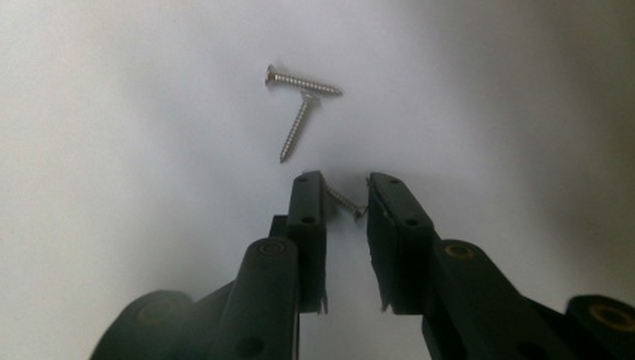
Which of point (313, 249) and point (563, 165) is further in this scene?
point (563, 165)

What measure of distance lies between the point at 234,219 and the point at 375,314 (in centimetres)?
6.2

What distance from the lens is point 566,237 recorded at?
10.9 cm

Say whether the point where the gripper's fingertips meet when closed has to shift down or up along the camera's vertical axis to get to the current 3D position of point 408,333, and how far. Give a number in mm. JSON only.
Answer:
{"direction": "down", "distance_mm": 50}

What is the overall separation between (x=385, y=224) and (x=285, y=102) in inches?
2.15

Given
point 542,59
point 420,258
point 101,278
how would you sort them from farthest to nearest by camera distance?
point 101,278
point 542,59
point 420,258

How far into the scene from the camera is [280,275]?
61 mm

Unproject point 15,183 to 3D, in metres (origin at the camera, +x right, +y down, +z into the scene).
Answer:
(-0.112, 0.002, 0.121)

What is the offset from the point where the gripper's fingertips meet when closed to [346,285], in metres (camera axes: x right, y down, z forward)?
(0.002, 0.032, 0.005)

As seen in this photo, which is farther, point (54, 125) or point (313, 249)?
point (54, 125)

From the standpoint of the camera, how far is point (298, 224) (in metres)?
0.07

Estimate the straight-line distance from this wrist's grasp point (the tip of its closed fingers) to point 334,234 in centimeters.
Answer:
1.3

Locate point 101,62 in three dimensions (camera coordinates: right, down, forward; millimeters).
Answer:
(-74, -40, 111)

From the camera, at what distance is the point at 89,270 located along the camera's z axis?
0.408ft

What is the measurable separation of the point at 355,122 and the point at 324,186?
0.02 meters

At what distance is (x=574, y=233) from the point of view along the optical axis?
0.355 feet

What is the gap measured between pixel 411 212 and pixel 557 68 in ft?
0.24

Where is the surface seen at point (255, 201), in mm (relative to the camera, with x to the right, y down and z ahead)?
(-22, 8, 115)

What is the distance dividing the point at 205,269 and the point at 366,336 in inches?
2.54

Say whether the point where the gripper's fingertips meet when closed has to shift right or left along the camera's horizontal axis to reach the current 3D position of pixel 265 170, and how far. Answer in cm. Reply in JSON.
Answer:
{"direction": "left", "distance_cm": 2.6}

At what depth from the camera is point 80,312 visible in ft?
0.42

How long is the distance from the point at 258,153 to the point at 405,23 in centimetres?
6.3

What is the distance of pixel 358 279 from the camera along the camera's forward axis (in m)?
0.12

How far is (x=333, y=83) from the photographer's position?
10.6 cm

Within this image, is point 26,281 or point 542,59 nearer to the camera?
point 542,59

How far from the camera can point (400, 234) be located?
7.0 centimetres

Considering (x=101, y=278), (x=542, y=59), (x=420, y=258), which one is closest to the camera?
(x=420, y=258)
